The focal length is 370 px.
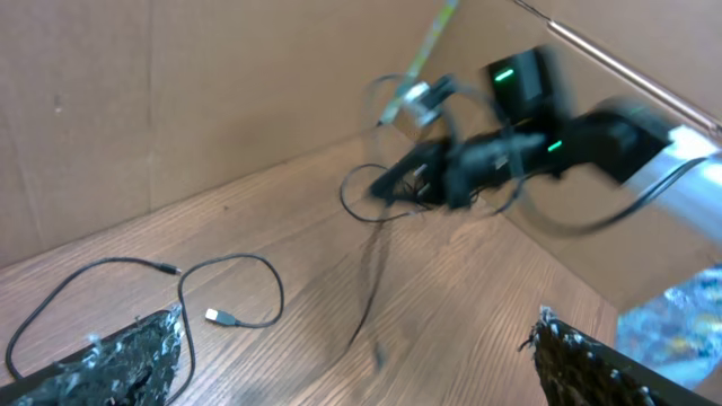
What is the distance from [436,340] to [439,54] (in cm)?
72.2

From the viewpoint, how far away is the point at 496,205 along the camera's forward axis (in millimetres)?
1027

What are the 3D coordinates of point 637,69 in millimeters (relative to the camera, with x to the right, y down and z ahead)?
(561, -273, 737)

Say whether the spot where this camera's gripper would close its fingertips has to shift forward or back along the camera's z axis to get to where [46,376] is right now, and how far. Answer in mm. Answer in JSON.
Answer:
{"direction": "back", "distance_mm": 35}

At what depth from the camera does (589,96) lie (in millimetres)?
803

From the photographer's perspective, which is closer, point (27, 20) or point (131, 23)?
point (27, 20)

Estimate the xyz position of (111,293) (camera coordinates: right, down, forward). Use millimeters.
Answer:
(-344, 124, 498)

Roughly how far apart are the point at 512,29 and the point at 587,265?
2.025 feet

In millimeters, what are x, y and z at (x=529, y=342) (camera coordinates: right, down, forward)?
(340, 282, 739)

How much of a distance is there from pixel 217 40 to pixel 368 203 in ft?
1.514

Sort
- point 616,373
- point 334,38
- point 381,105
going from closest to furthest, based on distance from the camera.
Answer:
point 616,373 < point 334,38 < point 381,105

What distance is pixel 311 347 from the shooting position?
0.556m

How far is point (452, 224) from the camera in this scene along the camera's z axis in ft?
2.981

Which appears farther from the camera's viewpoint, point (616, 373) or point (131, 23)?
point (131, 23)

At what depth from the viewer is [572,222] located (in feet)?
3.032

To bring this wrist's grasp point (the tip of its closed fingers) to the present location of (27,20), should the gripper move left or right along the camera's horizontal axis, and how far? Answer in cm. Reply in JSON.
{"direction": "left", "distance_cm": 30.2}

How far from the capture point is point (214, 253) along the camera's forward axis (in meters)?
0.601

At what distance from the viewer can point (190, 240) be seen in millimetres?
600

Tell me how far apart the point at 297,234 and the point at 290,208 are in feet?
0.216

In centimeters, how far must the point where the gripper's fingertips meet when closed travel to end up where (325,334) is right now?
51.6

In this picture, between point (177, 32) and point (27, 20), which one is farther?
point (177, 32)

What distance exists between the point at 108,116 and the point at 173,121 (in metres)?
0.086

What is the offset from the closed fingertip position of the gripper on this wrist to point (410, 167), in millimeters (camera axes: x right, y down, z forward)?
(51, -72, 292)

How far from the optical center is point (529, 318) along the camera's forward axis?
0.786 m

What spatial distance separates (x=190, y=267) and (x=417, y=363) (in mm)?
399

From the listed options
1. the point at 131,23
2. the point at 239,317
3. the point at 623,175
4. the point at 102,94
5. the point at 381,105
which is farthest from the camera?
the point at 381,105

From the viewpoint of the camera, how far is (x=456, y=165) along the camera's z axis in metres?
0.366
